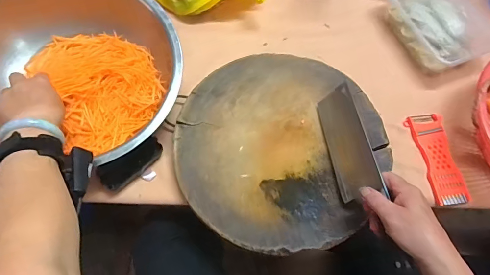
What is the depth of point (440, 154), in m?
0.61
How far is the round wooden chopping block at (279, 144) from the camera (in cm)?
59.0
